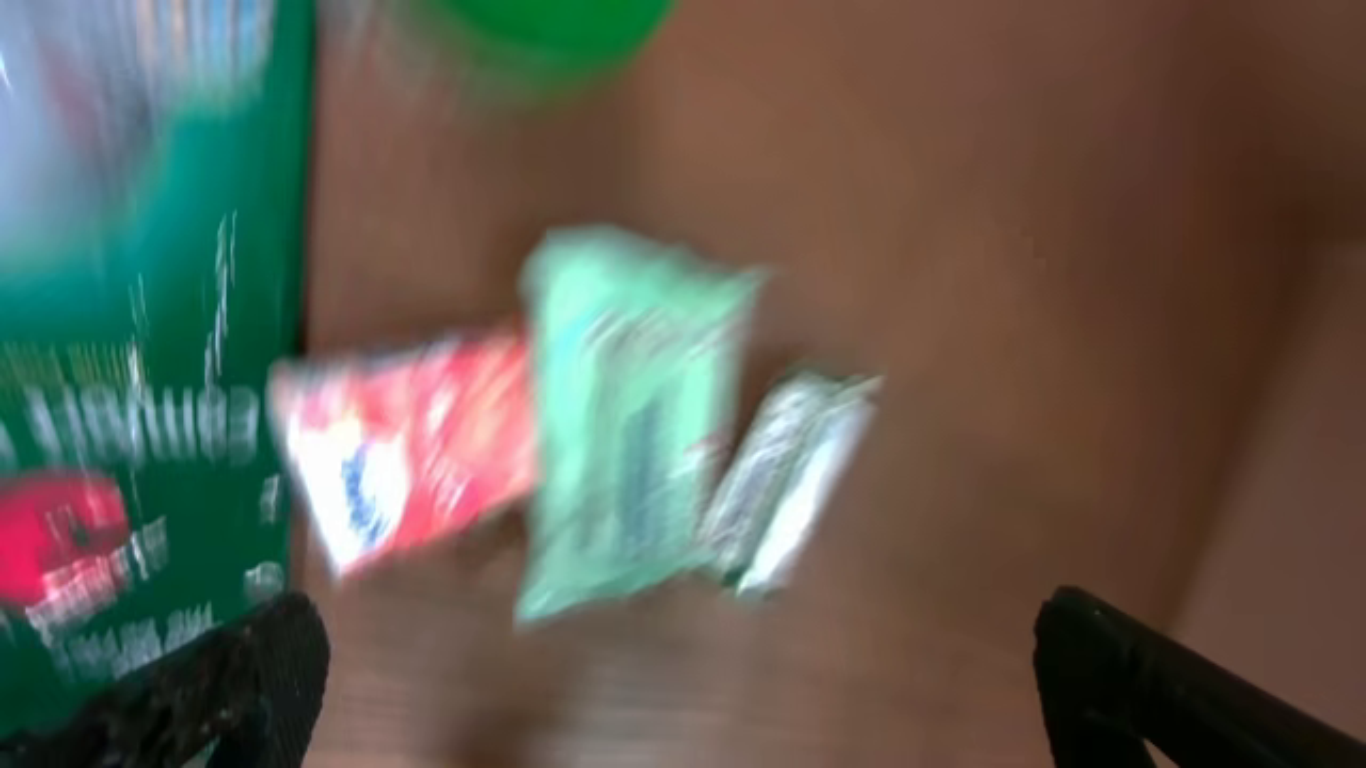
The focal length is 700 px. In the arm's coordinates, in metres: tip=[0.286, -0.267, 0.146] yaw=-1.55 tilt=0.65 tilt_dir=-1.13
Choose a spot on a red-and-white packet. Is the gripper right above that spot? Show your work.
Red-and-white packet: at (406, 427)
Going straight down, the gripper lands at: (423, 420)
Gap right in the image ≈ -0.005 m
Gap up in the image ≈ -0.002 m
Image right, in the arm's axes = (cos(yaw), sin(yaw)) = (cos(-1.55), sin(-1.55)) = (0.021, -1.000)
Image up, in the arm's axes = (-sin(yaw), cos(yaw)) = (1.000, 0.021)
Move = gap right * image right + gap up * image up = -0.005 * (0.021, -1.000) + (-0.002) * (1.000, 0.021) = (-0.002, 0.005) m
New position = tip + move = (0.286, -0.267) + (-0.002, 0.005) = (0.284, -0.262) m
Distance to move = sqrt((-0.002)^2 + 0.005^2) = 0.005 m
Lined up (within 0.02 m)? 0.005 < 0.02, so yes
